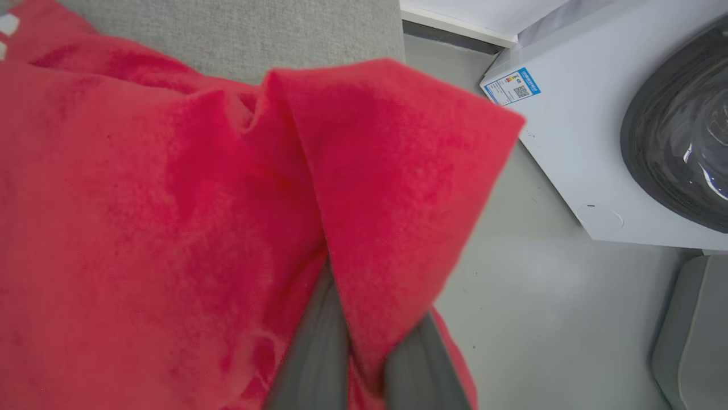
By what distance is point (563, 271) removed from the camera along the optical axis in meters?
0.828

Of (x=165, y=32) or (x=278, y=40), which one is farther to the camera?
(x=278, y=40)

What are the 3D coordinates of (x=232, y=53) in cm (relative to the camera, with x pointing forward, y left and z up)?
(14.3, 6.8, 7.7)

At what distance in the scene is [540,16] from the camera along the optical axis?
610 millimetres

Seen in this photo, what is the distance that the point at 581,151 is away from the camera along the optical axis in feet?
2.176

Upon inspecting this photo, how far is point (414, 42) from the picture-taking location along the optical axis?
24.70 inches

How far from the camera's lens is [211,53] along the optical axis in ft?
0.453

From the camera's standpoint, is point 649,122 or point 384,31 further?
point 649,122

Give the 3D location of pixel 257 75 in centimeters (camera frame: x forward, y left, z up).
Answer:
(14.9, 5.6, 6.7)

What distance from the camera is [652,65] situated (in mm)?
450

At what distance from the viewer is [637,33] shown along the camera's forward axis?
43.4 centimetres

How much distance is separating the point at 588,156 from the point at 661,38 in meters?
0.298

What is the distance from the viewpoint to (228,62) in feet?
0.465

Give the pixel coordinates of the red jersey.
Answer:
(142, 199)

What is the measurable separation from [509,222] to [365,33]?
0.749m

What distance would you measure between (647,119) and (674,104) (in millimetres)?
61

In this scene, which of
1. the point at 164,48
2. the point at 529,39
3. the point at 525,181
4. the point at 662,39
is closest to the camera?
the point at 164,48

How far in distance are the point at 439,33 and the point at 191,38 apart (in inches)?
25.24
